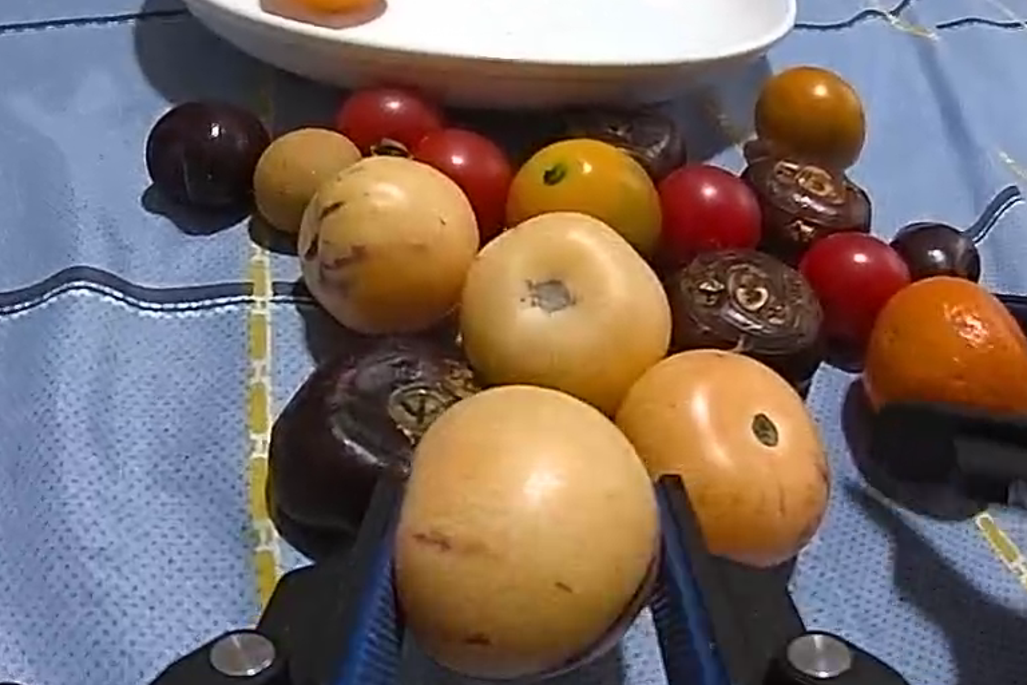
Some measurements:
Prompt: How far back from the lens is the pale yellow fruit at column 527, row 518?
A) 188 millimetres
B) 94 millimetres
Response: B) 94 millimetres

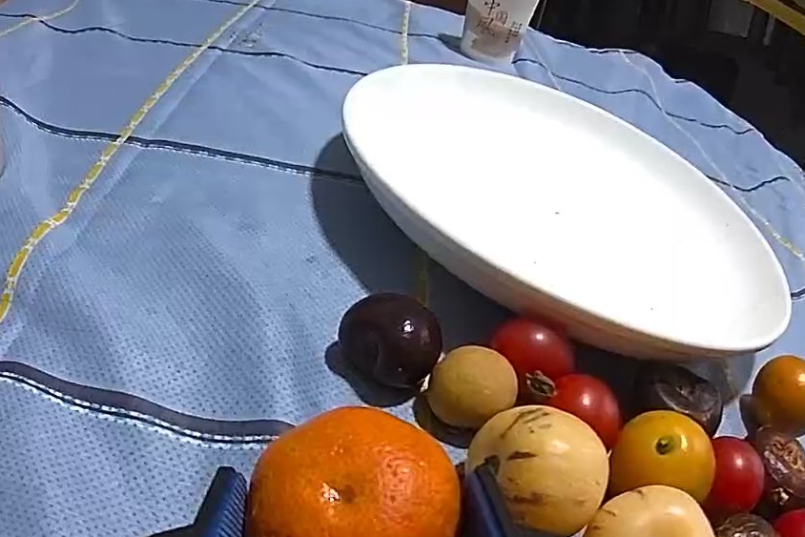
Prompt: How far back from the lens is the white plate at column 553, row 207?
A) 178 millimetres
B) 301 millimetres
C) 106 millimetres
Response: B) 301 millimetres

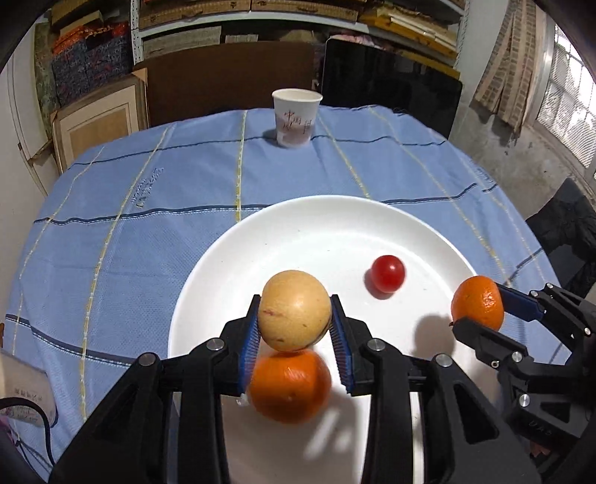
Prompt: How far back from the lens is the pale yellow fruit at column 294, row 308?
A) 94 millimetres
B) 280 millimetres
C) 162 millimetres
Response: A) 94 millimetres

